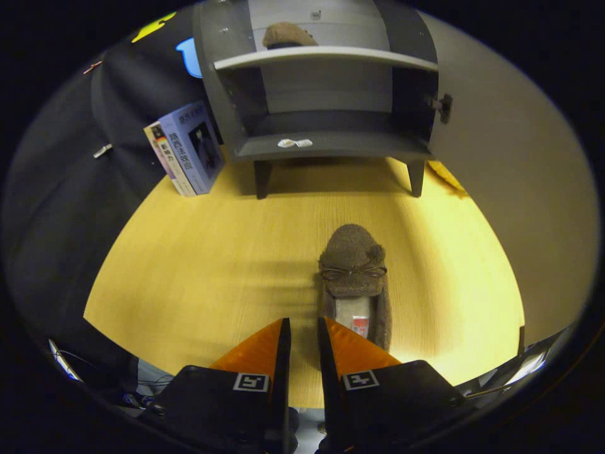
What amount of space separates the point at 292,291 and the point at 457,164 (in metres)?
0.305

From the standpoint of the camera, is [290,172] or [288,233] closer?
[288,233]

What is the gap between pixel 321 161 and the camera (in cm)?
50.7

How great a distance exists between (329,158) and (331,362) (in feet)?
1.710

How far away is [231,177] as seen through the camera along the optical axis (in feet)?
1.655

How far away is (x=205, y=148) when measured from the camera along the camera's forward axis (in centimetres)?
43.3

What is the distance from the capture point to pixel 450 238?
0.306 metres

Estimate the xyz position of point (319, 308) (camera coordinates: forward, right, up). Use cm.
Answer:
(25.5, 2.3, -12.4)

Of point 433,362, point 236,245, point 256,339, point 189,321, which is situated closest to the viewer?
point 256,339

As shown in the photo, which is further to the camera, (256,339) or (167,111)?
(167,111)

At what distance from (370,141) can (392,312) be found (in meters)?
0.313

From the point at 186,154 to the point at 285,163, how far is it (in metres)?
0.251

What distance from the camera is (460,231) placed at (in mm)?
313

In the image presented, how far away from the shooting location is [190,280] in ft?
0.990

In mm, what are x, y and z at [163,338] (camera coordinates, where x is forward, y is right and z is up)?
(226, -223, -200)

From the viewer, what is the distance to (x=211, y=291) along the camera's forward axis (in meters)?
0.286

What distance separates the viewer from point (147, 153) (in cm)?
61.0
